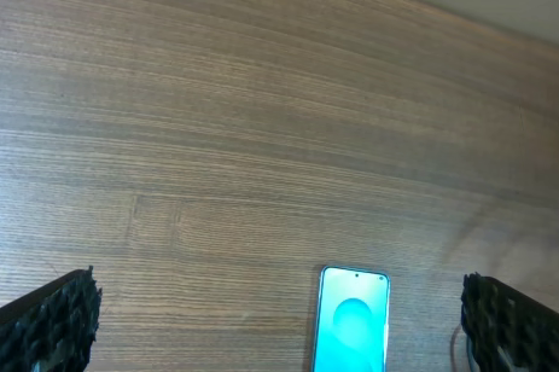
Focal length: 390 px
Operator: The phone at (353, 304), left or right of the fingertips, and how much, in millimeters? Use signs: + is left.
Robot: -60
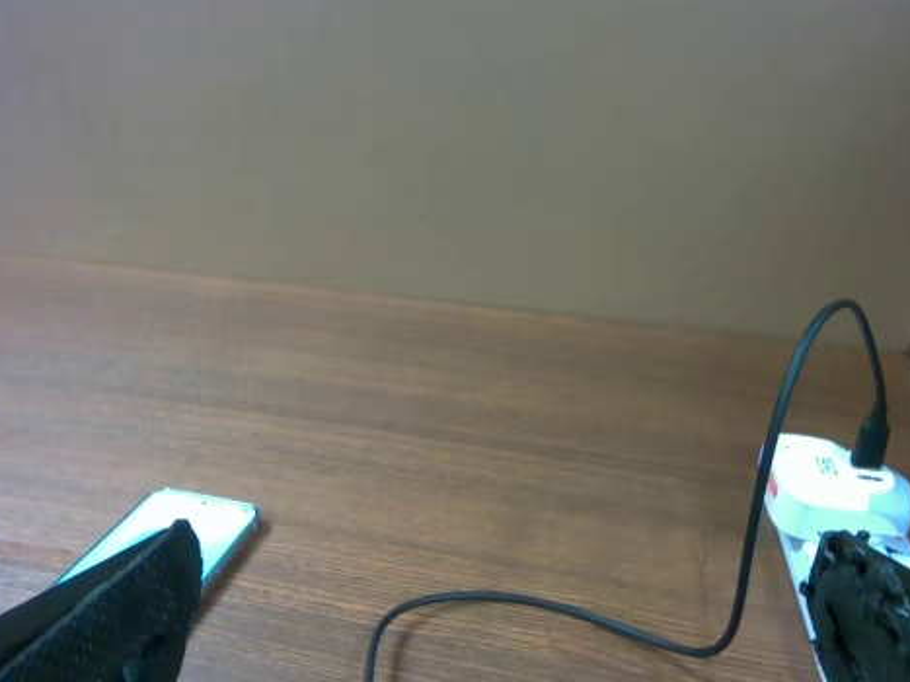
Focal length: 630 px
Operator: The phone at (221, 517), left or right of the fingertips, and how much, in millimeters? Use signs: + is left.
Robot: 158
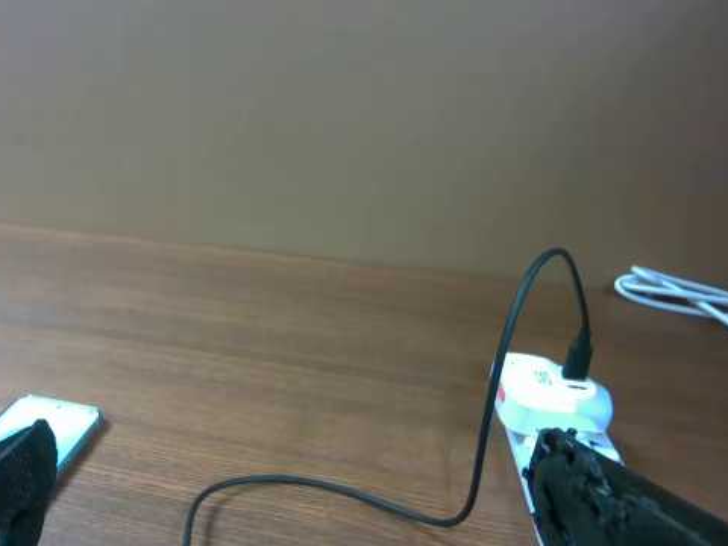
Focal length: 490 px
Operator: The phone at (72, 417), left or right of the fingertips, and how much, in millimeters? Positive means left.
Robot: 158
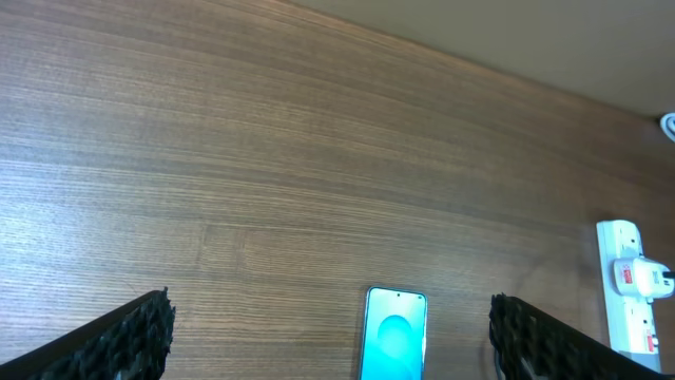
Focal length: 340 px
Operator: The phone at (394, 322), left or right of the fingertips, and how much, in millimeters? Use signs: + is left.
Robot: -60
